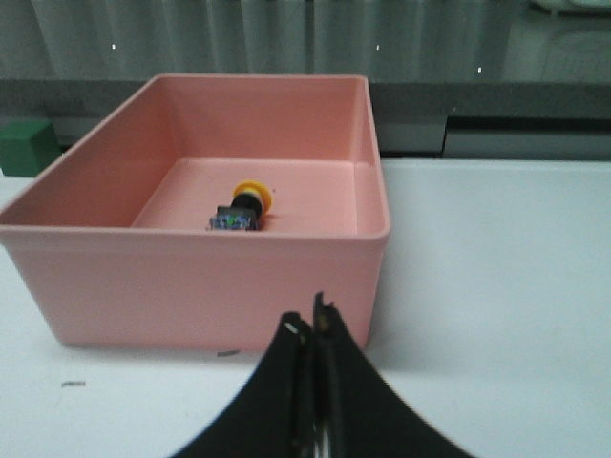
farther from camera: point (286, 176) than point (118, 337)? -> Yes.
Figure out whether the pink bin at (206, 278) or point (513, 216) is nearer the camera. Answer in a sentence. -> Between point (513, 216) and the pink bin at (206, 278), the one more in the foreground is the pink bin at (206, 278).
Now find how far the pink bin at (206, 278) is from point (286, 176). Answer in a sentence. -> distance from point (286, 176) to the pink bin at (206, 278) is roughly 27.4 cm
